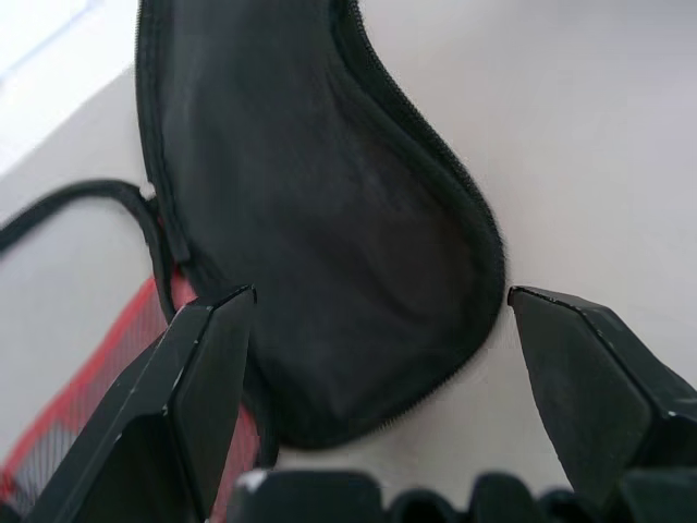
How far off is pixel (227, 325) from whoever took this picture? 8.0 centimetres
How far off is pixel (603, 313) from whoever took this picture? 7.6 centimetres
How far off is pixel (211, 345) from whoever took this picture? 7.2 centimetres
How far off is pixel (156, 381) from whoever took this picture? 6.2 centimetres
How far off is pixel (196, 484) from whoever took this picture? 6.4 centimetres
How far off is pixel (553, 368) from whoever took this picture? 8.5 centimetres
